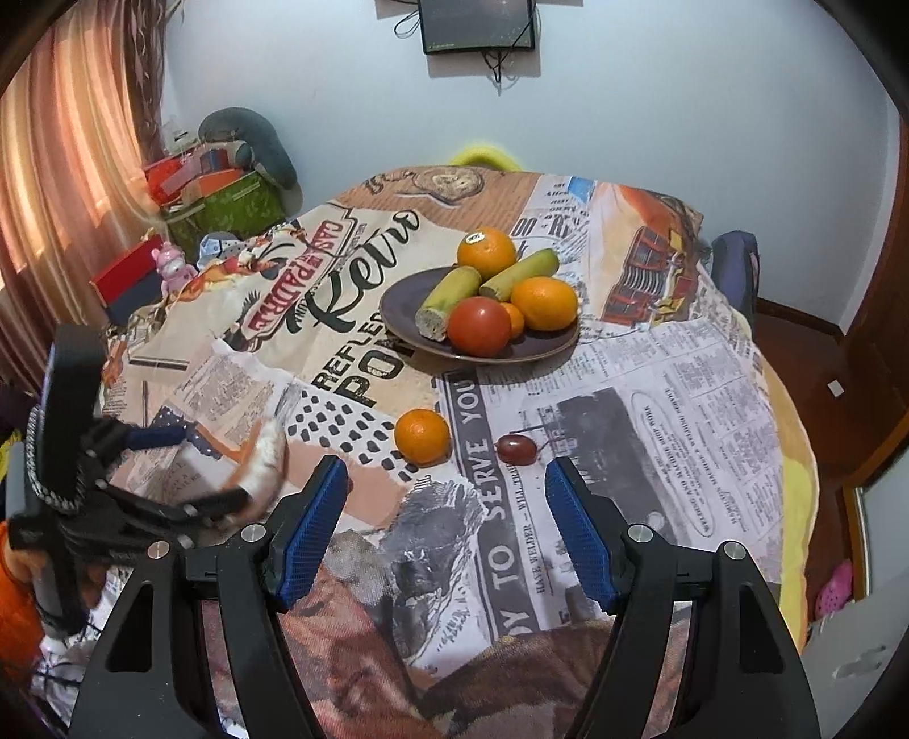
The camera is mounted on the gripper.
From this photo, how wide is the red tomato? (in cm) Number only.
4.9
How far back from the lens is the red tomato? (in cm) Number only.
26.5
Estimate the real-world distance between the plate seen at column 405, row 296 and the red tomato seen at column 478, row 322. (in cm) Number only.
12.5
